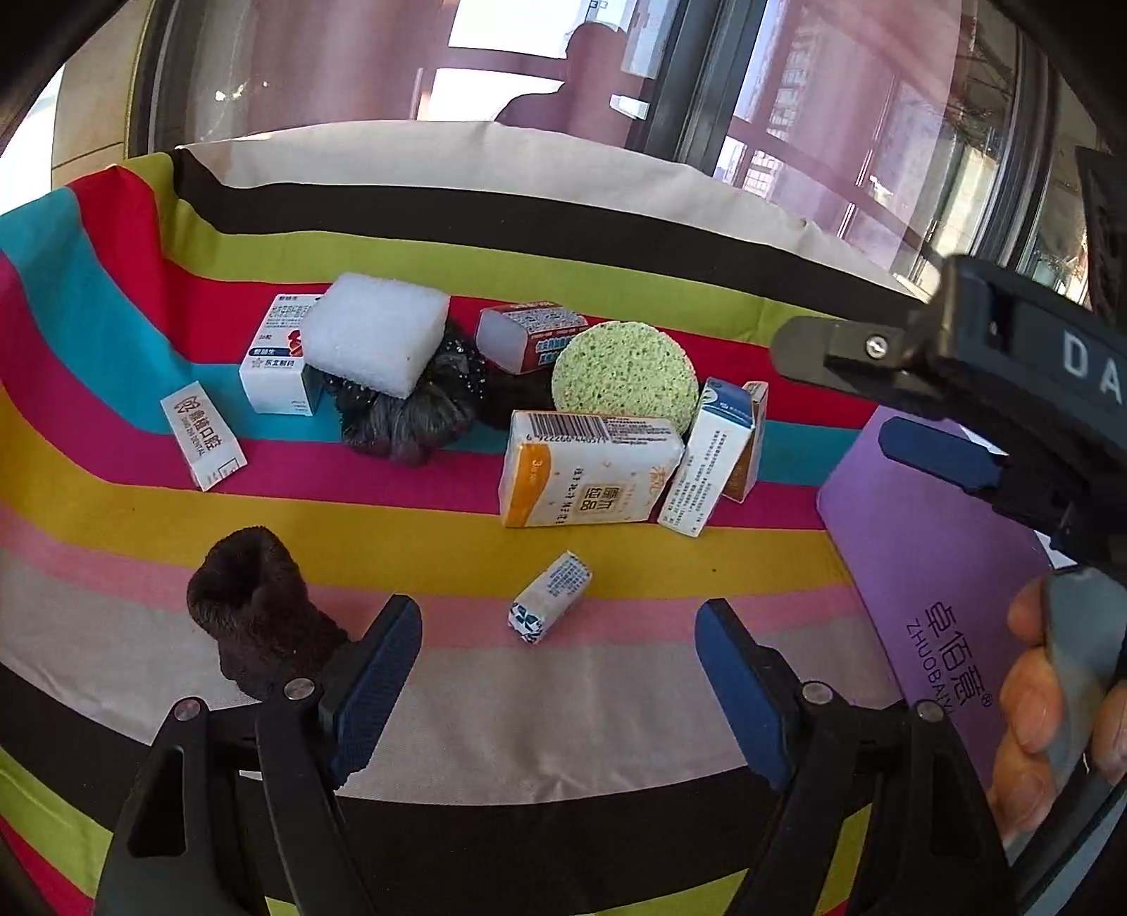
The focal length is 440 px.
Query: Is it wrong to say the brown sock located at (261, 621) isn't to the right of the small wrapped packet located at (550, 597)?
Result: No
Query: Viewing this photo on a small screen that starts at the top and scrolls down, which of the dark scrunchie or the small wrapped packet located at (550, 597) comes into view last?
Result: The small wrapped packet
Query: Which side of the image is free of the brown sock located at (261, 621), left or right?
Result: Right
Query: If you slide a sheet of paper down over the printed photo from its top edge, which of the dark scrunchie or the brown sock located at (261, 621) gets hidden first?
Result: The dark scrunchie
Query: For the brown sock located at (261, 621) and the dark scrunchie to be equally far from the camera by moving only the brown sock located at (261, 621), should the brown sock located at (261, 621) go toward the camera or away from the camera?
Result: Away from the camera
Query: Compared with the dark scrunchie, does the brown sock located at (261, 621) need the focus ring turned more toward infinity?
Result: No
